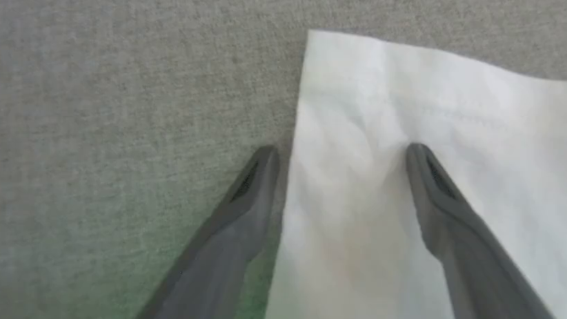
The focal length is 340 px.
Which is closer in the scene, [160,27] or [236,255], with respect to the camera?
[236,255]

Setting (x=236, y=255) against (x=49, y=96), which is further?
(x=49, y=96)

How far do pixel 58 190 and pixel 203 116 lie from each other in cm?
4.1

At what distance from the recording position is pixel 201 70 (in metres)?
0.098

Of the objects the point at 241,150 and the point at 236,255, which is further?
the point at 241,150

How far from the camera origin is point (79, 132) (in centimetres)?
9.6

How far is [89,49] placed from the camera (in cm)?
9.8

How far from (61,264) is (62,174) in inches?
0.89

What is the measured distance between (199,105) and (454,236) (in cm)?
7.3

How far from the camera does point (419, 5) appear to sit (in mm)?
96

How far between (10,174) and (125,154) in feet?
0.098

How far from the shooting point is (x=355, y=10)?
99mm

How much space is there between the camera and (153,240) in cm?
9.2

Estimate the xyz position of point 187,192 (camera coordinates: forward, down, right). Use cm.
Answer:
(9.3, 0.8, -2.5)

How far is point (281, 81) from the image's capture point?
0.099 metres

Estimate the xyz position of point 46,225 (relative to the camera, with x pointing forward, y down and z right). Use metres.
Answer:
(0.094, 0.016, -0.060)

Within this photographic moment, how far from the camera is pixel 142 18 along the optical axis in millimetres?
99

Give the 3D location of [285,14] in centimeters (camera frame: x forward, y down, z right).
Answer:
(10.0, -4.4, 0.0)

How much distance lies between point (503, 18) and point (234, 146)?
92 mm

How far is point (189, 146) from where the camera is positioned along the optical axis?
0.095 meters

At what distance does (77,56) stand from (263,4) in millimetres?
54
